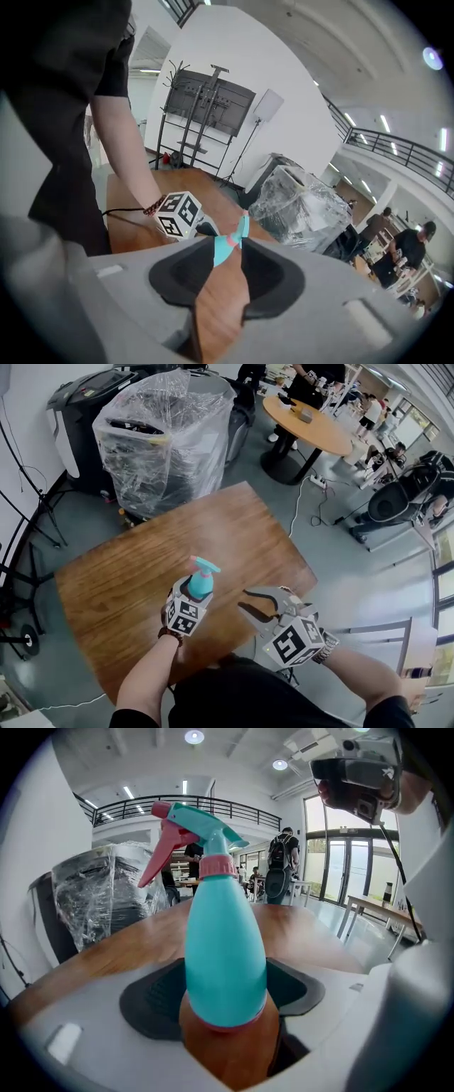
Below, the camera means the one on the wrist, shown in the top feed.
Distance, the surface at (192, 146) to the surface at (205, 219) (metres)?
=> 1.46 m
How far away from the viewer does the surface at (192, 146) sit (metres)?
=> 1.51 m
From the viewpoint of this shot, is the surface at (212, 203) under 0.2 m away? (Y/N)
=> N
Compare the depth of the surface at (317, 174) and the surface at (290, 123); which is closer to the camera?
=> The surface at (290, 123)
